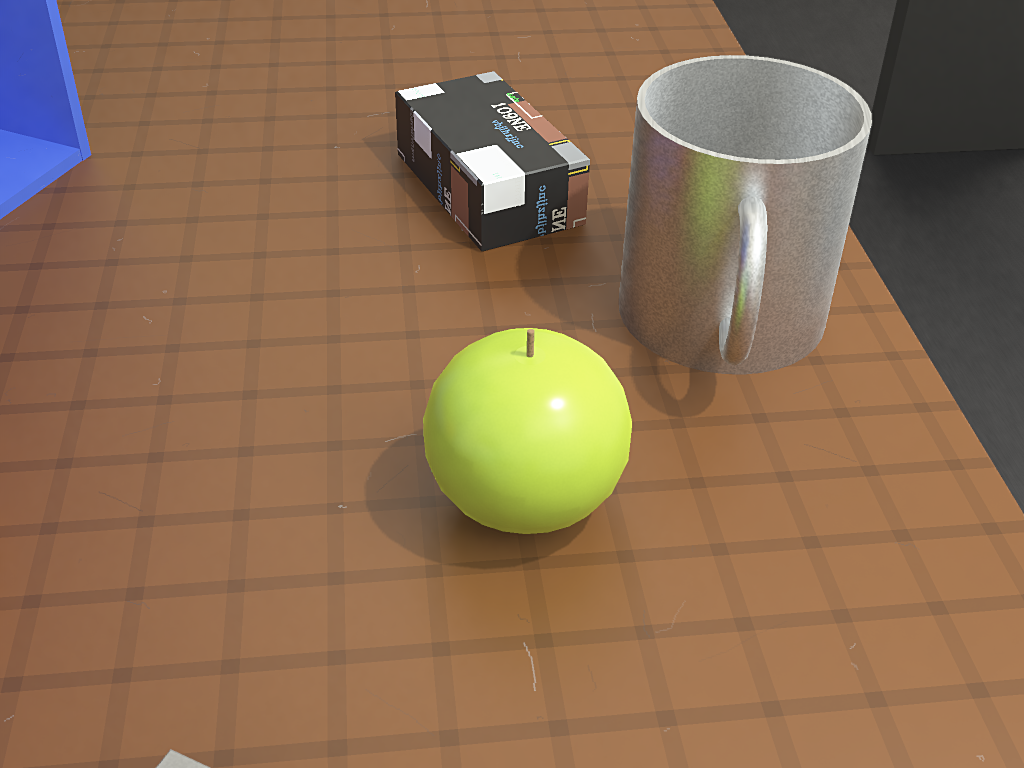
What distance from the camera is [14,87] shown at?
0.626 metres

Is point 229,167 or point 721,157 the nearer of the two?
point 721,157

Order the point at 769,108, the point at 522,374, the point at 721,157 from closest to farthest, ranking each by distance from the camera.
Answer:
the point at 522,374 → the point at 721,157 → the point at 769,108

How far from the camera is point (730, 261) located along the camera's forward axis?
47.7 cm

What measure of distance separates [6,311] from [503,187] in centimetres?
22.6

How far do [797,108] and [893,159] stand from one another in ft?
6.331

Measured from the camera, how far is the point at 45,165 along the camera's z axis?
2.035 ft

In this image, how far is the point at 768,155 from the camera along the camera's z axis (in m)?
0.541

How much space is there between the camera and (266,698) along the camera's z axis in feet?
1.260

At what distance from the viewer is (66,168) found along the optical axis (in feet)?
2.061

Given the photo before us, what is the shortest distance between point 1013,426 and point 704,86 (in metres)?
1.387

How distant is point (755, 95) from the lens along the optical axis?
0.526 meters

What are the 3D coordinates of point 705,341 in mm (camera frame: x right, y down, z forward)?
(80, -17, 504)

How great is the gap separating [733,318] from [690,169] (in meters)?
0.059

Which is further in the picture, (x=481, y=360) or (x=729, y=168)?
(x=729, y=168)

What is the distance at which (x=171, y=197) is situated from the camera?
612mm

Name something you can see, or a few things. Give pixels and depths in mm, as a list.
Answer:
- box (492,160): 571 mm

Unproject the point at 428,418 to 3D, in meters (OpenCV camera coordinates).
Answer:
(-0.029, 0.012, 0.420)
